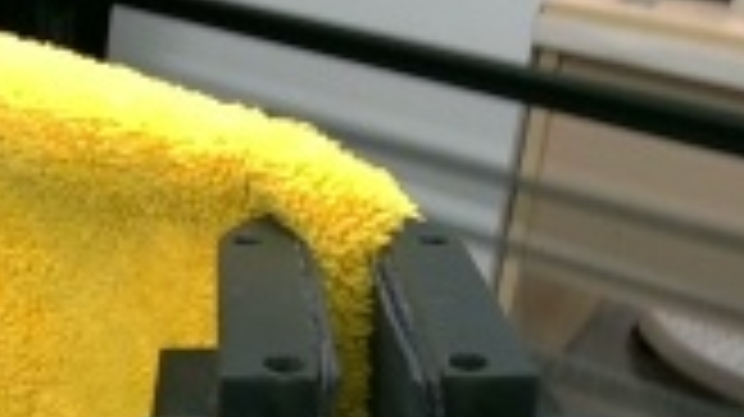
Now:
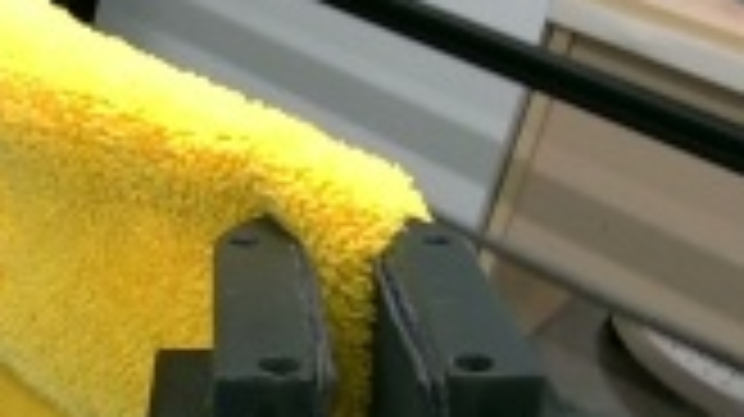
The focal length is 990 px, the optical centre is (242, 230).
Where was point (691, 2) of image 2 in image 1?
[667, 8]
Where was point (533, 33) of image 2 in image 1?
[521, 56]
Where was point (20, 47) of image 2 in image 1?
moved
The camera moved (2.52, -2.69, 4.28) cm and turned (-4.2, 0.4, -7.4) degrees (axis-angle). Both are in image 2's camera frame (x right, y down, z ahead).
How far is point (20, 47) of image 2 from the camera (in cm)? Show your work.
Match in image 1: it moved, so can't triangulate
Estimated depth ≈ 15.5 cm
